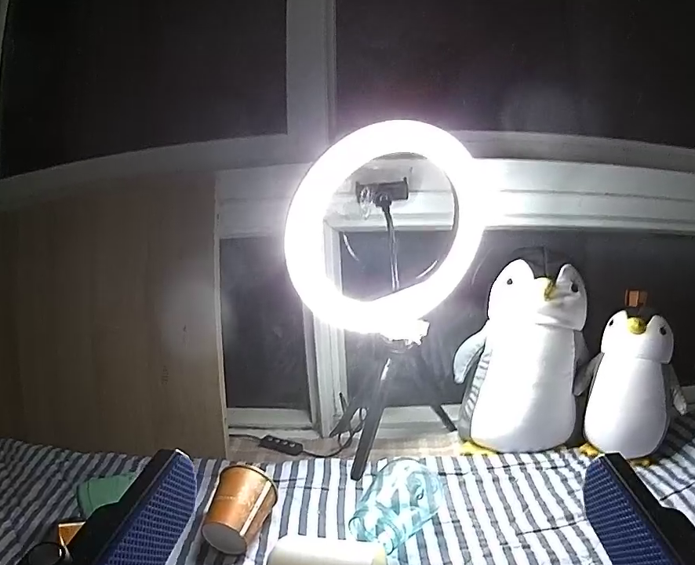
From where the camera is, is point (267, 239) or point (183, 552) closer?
point (183, 552)

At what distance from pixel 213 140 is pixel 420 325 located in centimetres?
40.0

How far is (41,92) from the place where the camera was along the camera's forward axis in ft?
2.229

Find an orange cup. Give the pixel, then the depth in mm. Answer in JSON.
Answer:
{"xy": [238, 508], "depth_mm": 447}

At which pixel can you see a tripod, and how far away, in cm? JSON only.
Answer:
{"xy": [389, 376], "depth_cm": 63.1}

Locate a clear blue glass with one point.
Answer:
[394,507]

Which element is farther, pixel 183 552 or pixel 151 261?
pixel 151 261

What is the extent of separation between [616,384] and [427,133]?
15.52 inches

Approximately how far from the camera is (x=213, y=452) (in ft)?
2.066

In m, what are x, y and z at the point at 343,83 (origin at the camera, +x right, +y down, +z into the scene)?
(-0.009, -0.292, 0.672)

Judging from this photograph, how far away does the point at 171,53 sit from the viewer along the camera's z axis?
65.6 cm

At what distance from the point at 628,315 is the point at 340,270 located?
1.359 feet

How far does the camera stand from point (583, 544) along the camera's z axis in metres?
0.402

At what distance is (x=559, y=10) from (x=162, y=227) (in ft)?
2.243

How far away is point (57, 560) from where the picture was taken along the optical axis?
0.066 meters

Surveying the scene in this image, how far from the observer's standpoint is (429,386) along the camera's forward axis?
29.25 inches

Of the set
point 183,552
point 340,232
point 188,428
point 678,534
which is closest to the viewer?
point 678,534

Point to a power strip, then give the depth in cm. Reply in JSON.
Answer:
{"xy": [284, 444], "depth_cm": 68.5}

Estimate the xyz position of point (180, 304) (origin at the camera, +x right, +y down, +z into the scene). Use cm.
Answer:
(-23.0, 2.8, 63.9)

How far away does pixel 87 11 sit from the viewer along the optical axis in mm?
651

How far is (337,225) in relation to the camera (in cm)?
68.5
